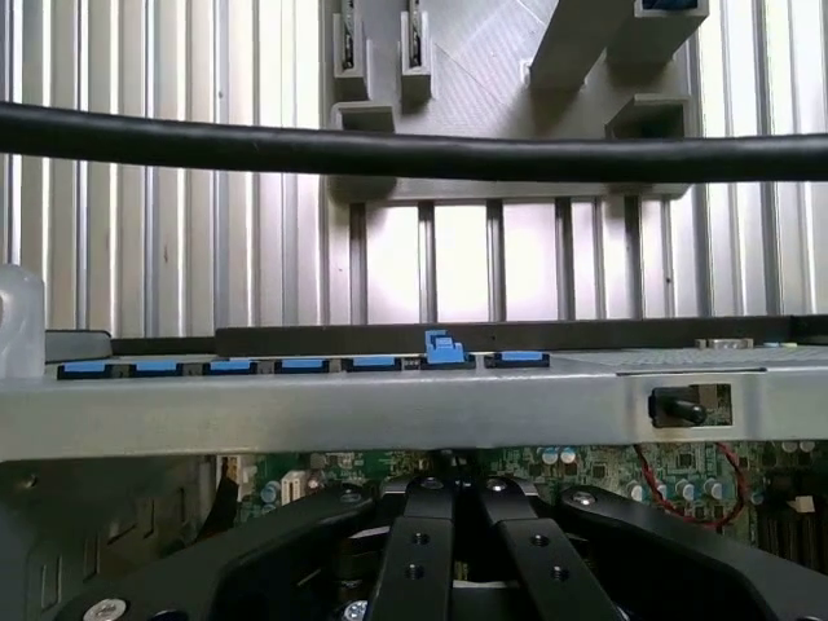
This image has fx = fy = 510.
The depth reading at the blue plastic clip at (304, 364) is 0.140m.
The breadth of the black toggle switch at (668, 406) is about 0.012m.
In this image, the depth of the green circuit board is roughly 0.265m.
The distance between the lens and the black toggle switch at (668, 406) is 0.116m.
